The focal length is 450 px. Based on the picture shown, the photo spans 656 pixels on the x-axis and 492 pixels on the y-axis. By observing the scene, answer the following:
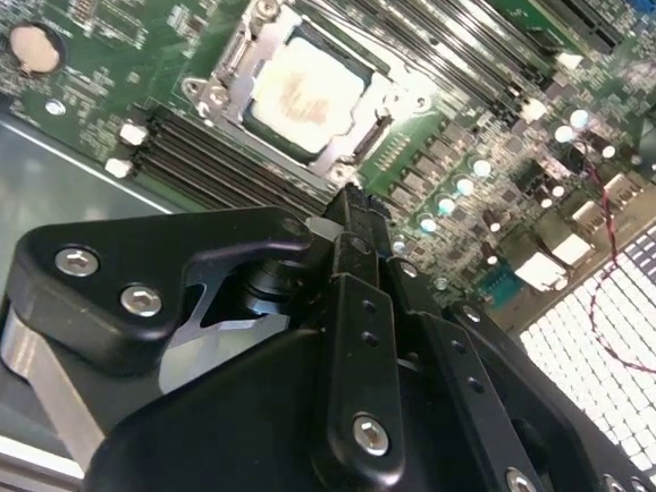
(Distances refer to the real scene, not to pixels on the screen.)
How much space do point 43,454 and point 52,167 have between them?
0.474 feet

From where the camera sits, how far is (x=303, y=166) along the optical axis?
0.750ft

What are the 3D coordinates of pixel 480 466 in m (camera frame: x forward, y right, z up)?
(0.066, 0.022, -0.032)

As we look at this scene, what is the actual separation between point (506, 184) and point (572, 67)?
6.7cm

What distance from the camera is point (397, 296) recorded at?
0.111m

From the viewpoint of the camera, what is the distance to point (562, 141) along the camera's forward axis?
8.52 inches

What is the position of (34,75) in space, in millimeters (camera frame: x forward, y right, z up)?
(208, -139, 81)

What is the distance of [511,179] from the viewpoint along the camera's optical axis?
23.7 cm

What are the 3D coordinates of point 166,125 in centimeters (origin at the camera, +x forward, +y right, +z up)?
(21.8, -7.9, 5.9)

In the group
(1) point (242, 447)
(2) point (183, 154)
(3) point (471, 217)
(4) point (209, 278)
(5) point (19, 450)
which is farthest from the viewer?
(3) point (471, 217)

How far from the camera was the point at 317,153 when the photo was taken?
0.223 m

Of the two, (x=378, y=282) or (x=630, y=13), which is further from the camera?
(x=630, y=13)

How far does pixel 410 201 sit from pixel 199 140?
11.4 cm

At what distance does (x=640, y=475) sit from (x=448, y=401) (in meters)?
0.042

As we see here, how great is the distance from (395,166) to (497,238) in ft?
0.248

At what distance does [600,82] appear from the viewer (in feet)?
0.687

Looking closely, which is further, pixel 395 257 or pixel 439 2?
pixel 439 2

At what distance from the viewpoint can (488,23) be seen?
0.194m

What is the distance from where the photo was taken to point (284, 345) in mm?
81

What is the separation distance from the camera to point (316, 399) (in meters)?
0.070

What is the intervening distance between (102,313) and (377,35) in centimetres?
17.8

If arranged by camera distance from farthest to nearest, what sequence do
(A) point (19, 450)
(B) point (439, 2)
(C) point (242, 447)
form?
(B) point (439, 2), (A) point (19, 450), (C) point (242, 447)

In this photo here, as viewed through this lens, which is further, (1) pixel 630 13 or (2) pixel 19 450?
(1) pixel 630 13
